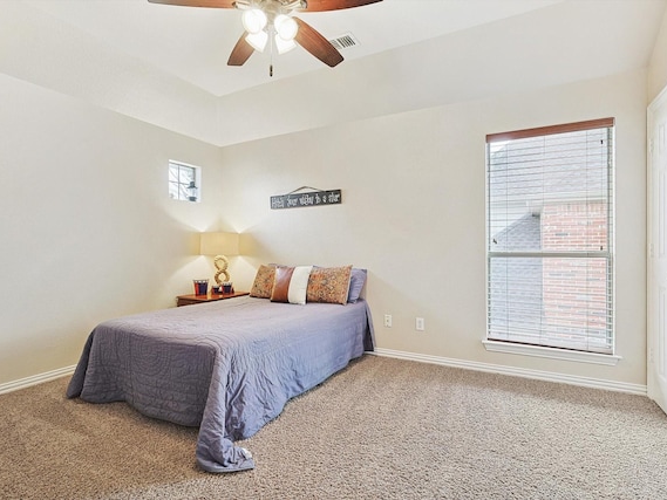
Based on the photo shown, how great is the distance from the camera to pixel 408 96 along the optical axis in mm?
3417

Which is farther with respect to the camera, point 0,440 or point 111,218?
point 111,218

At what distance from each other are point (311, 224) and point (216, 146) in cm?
179

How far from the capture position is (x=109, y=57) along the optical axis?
10.8ft

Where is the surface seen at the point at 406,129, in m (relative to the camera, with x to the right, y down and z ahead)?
(0.72, -1.19, 3.46)

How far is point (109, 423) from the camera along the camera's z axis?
7.24 ft

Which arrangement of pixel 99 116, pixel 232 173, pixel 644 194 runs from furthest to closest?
pixel 232 173
pixel 99 116
pixel 644 194

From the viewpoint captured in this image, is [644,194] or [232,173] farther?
[232,173]

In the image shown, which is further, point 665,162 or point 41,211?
point 41,211

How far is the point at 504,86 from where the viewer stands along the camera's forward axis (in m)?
3.04

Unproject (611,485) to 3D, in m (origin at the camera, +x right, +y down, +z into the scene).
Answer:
(1.29, 1.09, 1.62)

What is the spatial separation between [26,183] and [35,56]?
40.7 inches

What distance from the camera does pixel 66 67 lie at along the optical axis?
10.0ft

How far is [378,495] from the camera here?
156 cm

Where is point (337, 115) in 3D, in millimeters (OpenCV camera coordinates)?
(42, -1469, 3814)

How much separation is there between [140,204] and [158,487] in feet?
9.42

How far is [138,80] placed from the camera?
3575mm

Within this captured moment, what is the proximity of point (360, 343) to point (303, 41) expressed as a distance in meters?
2.61

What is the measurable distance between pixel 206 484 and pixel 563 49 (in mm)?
3765

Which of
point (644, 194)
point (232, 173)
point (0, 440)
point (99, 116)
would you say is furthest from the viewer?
point (232, 173)

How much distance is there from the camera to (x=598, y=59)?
269cm

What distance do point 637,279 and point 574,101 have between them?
57.7 inches

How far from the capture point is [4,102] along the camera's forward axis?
2.72 meters
